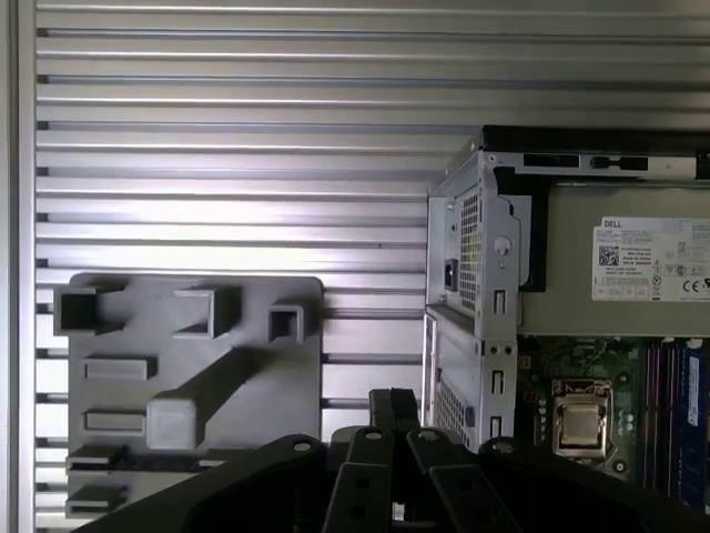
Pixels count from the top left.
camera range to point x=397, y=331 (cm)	37.8
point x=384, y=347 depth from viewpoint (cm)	37.9
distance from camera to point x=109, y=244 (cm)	37.9
